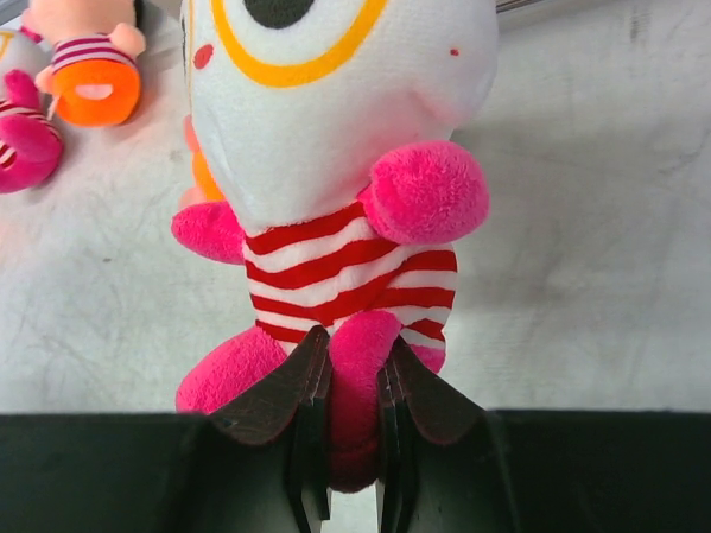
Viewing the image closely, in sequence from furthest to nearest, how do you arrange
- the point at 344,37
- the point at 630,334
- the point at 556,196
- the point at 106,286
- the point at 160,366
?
1. the point at 106,286
2. the point at 160,366
3. the point at 556,196
4. the point at 630,334
5. the point at 344,37

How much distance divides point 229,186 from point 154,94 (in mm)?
406

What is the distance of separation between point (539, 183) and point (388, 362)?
0.224m

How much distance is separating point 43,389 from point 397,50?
21.38 inches

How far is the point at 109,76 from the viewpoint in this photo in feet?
1.405

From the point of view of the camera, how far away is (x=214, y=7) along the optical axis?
12.1cm

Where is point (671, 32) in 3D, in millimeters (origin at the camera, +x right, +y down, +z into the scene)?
(183, -135, 269)

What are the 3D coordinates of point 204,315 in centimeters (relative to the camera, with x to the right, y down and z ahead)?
(-12.9, 4.2, 40.0)

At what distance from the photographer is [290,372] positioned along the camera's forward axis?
0.100m

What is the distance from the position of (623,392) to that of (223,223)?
0.228m

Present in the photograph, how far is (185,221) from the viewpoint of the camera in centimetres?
17.2

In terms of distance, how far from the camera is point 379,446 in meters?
0.101

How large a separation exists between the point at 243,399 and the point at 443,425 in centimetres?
3.7

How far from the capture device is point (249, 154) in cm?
12.5

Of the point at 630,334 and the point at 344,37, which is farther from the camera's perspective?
the point at 630,334

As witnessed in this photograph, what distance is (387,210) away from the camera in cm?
11.5

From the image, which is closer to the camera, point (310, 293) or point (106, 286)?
point (310, 293)

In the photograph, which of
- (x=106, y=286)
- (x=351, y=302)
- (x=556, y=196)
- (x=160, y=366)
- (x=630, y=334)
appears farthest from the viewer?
(x=106, y=286)

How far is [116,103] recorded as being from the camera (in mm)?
442

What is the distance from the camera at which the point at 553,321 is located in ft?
0.902

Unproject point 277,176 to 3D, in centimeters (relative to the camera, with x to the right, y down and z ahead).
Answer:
(-2.1, -2.4, 12.4)

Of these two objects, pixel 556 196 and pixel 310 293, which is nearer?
pixel 310 293
